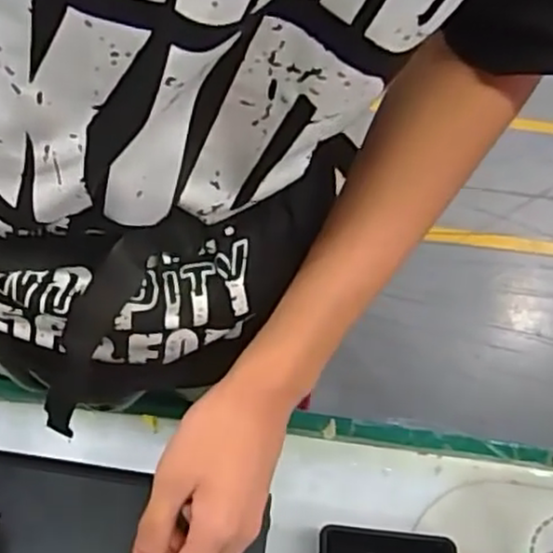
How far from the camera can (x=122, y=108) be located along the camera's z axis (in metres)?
0.287

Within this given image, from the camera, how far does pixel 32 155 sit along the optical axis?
0.322 m

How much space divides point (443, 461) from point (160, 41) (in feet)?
1.799

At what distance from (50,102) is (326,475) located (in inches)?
18.95

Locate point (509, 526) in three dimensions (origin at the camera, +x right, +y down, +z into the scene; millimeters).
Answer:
(224, 242, 658)

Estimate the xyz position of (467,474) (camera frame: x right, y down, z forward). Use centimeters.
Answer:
(19.0, 19.9, 68.8)

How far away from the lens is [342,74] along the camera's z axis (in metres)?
0.292

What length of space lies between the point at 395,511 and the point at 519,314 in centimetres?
121.3

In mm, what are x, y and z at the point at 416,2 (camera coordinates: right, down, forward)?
(46, -90, 269)

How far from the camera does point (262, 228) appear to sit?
420 millimetres

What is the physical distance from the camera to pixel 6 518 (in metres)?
0.427

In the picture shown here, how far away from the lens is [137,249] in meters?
0.387

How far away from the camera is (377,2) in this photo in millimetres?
271

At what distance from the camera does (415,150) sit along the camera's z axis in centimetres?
39.7

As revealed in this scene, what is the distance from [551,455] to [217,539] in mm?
467

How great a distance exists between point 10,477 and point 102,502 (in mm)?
65

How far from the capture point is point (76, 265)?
0.406m

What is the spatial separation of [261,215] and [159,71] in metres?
0.159
